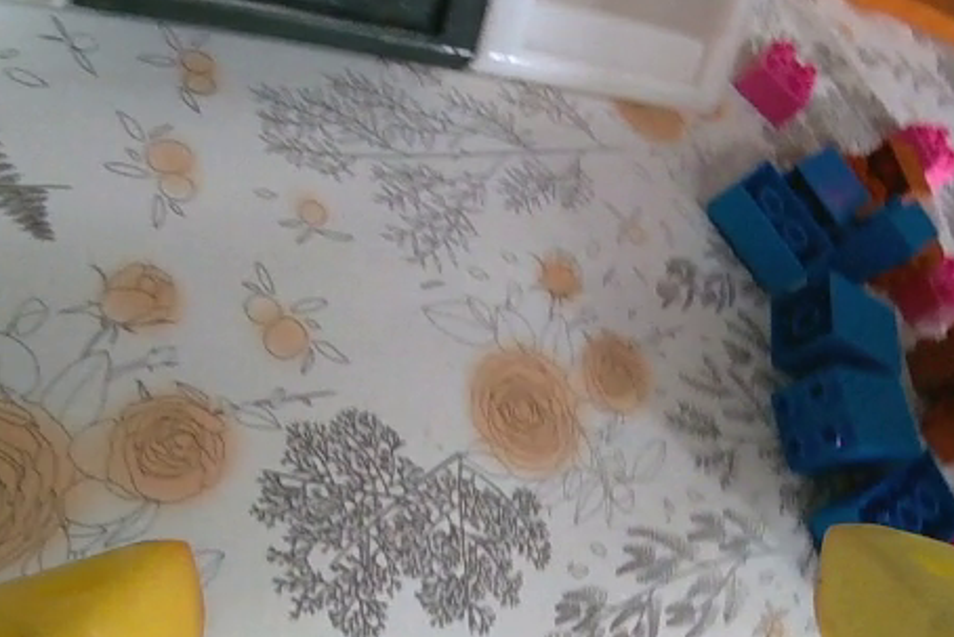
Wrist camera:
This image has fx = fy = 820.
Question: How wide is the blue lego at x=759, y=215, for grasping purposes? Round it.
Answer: The real-world width of the blue lego at x=759, y=215 is close to 2 in.

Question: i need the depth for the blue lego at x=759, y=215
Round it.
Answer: Relative to the camera, the blue lego at x=759, y=215 sits at a depth of 13 in.

